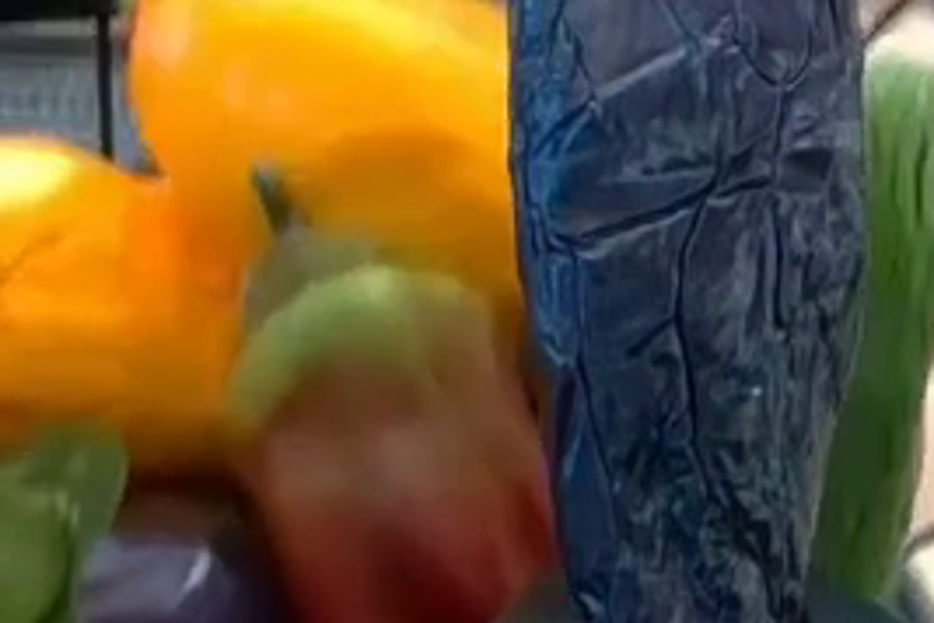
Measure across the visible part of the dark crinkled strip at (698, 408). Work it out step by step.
True span ≈ 2.3 cm
Endpoints: (550, 417), (840, 401)
Span in the image = √((840 − 550)² + (417 − 401)²) = 290 px
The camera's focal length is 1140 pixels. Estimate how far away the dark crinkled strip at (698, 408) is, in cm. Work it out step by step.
Distance = focal length × true span ÷ span in the image = 1140 × 2.3 ÷ 290 = 9.0 cm
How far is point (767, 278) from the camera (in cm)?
8.6
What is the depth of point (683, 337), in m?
0.09
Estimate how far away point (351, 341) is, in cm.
14.3
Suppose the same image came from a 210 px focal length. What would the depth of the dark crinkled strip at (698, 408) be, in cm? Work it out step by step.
Distance = focal length × true span ÷ span in the image = 210 × 2.3 ÷ 290 = 1.7 cm
